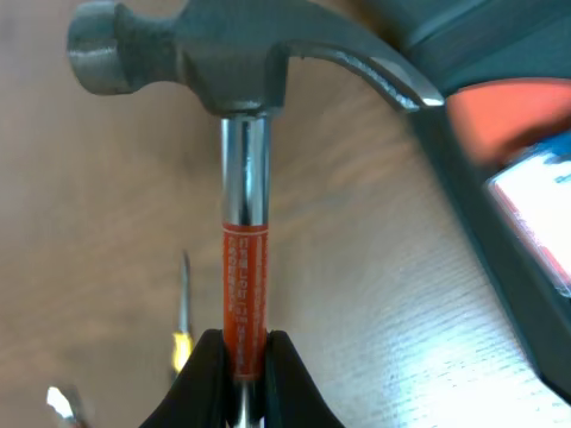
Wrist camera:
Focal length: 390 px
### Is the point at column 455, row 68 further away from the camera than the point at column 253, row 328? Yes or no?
yes

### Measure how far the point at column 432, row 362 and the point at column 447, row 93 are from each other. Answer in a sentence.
The distance separating the point at column 432, row 362 and the point at column 447, row 93 is roughly 15.1 cm.

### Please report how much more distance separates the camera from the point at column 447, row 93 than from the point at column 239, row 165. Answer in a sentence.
Relative to the point at column 239, row 165, the point at column 447, row 93 is further back by 14.7 cm.

